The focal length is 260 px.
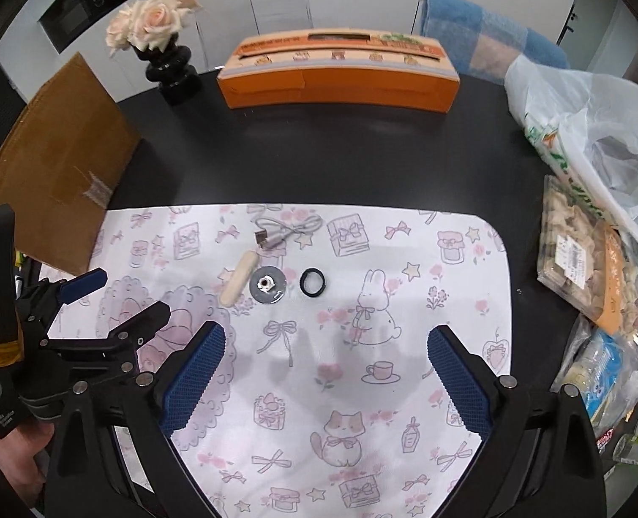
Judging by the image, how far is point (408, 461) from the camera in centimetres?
19.0

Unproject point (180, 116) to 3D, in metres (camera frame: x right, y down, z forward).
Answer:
(-0.249, -0.252, 0.364)

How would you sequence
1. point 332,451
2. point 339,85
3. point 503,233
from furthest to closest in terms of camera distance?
point 339,85, point 503,233, point 332,451

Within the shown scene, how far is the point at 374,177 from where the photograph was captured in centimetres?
28.7

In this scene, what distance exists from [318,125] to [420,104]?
15.5 centimetres

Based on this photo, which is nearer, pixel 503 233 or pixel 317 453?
pixel 317 453

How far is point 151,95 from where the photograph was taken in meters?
0.41

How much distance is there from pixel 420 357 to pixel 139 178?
454 millimetres

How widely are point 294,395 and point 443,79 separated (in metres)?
0.41

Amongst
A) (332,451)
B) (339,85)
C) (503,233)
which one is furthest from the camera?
(339,85)

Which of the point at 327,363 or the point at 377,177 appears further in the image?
the point at 377,177

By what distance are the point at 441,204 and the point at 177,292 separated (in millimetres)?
317

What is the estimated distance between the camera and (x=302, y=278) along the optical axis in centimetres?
25.5

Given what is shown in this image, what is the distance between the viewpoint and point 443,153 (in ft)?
0.96

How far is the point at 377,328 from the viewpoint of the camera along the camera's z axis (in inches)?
9.32

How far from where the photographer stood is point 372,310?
9.54 inches

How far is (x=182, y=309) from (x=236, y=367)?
0.292 ft

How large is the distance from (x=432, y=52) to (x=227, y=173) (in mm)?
352

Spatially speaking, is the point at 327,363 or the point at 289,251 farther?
the point at 289,251

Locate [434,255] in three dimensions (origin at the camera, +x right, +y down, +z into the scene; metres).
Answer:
(0.120, -0.003, 0.252)

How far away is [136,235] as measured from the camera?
0.29 metres

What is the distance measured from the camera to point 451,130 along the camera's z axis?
0.998ft

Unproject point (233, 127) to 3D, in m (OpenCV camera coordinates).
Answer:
(-0.127, -0.193, 0.334)
